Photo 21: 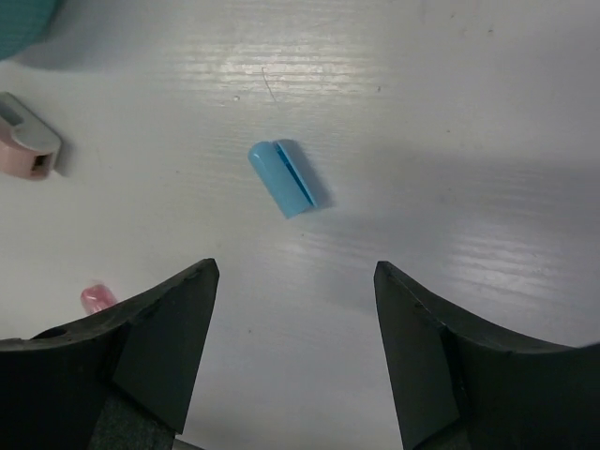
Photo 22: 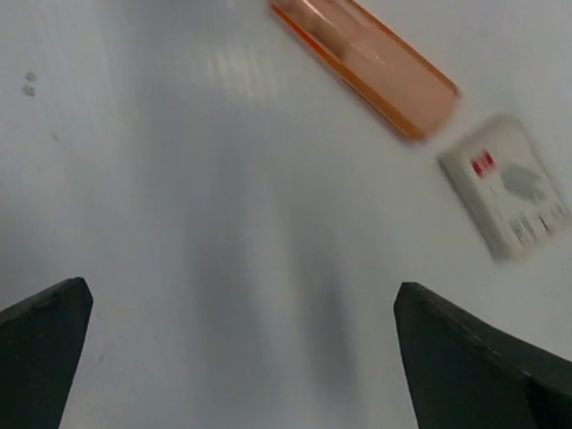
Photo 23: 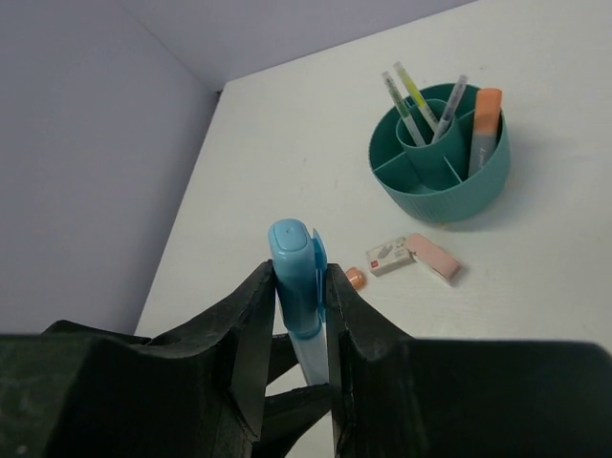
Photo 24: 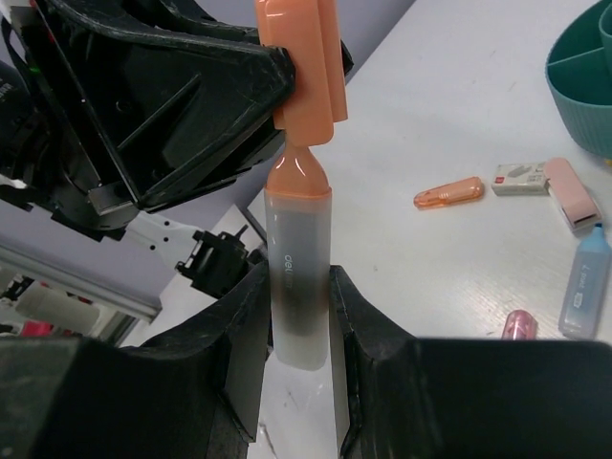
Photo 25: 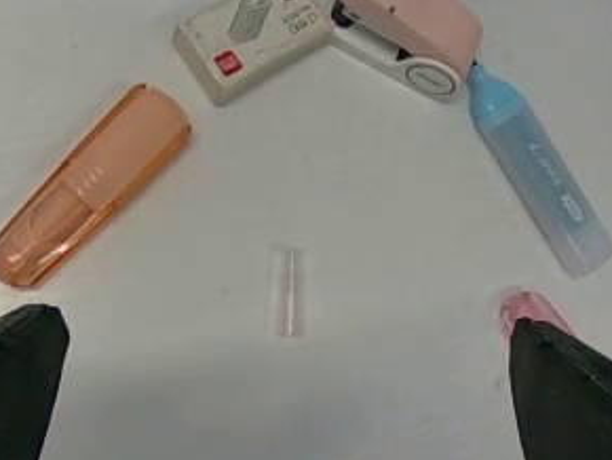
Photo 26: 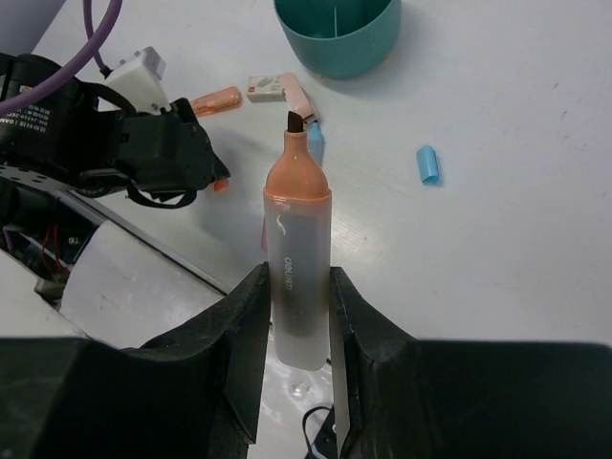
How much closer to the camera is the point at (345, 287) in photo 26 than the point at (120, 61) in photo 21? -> 9.0 cm
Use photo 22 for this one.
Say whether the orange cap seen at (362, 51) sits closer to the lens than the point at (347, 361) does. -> yes
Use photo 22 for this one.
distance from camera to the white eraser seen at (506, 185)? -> 22.0 cm
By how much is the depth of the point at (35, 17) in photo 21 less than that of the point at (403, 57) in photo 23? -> 43.8 cm
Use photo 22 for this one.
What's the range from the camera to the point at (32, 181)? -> 20.5 cm
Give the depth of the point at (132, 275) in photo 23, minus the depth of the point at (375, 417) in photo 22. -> 48.1 cm
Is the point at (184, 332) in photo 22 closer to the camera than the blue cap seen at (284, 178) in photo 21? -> no
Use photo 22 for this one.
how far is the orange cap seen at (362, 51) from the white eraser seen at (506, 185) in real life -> 7.9 cm
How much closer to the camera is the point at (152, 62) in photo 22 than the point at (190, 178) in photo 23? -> 59.7 cm
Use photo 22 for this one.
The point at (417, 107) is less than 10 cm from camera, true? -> no
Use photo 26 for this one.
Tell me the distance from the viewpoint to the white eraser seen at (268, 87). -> 50.8 cm
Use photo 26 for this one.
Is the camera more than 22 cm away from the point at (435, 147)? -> yes
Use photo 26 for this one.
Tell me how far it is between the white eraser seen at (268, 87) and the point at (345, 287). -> 44.9 cm
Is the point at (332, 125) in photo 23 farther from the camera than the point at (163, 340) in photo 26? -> yes
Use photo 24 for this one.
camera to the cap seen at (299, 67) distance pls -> 10.5 cm
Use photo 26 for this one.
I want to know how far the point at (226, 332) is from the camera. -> 8.1 cm
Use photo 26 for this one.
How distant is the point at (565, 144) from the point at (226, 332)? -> 46.4 cm
